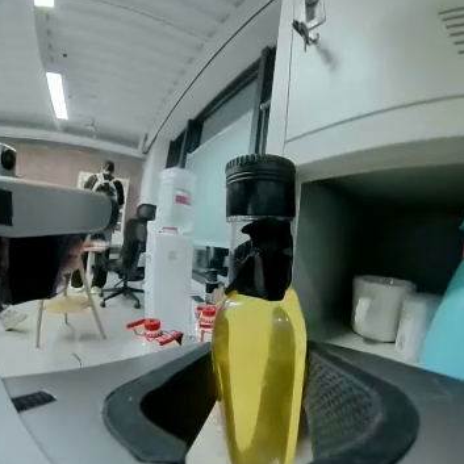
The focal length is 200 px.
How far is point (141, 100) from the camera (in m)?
2.430
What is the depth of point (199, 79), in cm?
182.7
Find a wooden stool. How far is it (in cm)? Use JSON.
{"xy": [83, 304], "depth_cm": 114.8}
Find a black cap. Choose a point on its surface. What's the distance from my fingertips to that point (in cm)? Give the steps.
Where the fingertips would meet: at (247, 339), depth ~ 10.7 cm
Black cap: at (259, 180), depth ~ 8.5 cm
Forward = object depth - fingertip depth = 8.5 - 10.7 = -2.2 cm
Right of the fingertips ~ 0.7 cm
Down from the fingertips ~ -8.2 cm
Total distance = sqrt(forward**2 + right**2 + down**2) = sqrt((-2.2)**2 + 0.7**2 + (-8.2)**2) = 8.5 cm
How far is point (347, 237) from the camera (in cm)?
32.2
